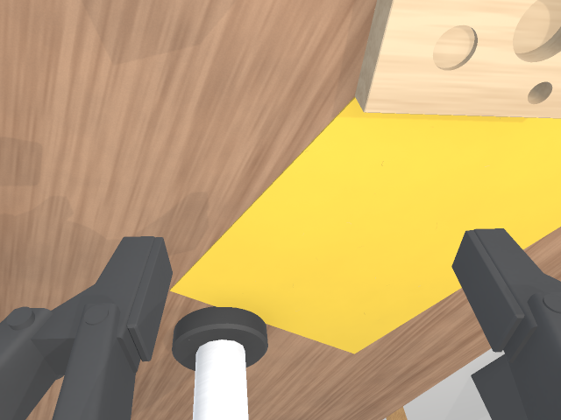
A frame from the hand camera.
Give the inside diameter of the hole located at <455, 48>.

0.9in

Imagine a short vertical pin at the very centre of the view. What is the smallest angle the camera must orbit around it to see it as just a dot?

43 deg

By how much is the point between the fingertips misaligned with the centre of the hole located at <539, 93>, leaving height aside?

5.9in

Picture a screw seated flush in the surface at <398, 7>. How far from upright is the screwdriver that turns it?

0 deg

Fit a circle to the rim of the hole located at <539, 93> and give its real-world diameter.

0.5in

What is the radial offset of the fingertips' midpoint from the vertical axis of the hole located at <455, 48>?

3.6in

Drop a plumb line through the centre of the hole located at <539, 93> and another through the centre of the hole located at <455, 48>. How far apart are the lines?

2.5in

